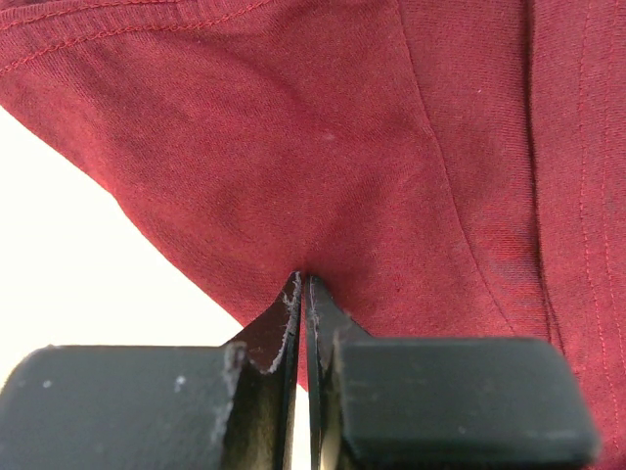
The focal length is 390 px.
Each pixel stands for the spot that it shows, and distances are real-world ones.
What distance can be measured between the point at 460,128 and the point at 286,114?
0.053 meters

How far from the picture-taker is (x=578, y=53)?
102mm

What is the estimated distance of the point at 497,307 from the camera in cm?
14.2

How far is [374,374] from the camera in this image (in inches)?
1.30

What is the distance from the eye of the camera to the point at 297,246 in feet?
0.451

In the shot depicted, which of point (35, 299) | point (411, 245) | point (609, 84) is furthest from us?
point (35, 299)

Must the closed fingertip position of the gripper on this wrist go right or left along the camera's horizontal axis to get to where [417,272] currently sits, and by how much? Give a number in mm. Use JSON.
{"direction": "right", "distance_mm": 41}

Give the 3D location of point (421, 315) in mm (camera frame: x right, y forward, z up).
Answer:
(41, 147, -30)

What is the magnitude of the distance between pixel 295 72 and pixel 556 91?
7.4 cm

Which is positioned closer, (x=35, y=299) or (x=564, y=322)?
(x=564, y=322)

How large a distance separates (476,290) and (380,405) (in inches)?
4.77

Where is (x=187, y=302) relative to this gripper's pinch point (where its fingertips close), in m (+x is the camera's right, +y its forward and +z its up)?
(-0.050, 0.013, -0.009)

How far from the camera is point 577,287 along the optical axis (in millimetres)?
131

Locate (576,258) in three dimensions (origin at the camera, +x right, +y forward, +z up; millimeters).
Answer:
(88, 127, -7)

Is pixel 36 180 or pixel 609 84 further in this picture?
pixel 36 180

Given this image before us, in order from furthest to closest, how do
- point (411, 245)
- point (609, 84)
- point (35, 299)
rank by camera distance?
point (35, 299), point (411, 245), point (609, 84)

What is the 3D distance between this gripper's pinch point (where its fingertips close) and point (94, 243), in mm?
89

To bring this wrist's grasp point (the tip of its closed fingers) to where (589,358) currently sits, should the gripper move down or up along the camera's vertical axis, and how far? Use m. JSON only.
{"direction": "down", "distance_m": 0.027}

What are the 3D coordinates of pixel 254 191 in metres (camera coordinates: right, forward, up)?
(-0.020, 0.127, 0.015)

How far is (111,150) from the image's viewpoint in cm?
11.9

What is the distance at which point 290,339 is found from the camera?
0.090 metres

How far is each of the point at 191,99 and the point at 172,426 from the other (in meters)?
0.104

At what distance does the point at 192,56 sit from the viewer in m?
0.108

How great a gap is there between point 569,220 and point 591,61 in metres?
0.047

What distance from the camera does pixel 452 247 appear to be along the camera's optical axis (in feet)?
0.440

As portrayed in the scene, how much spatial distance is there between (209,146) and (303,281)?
0.194 feet
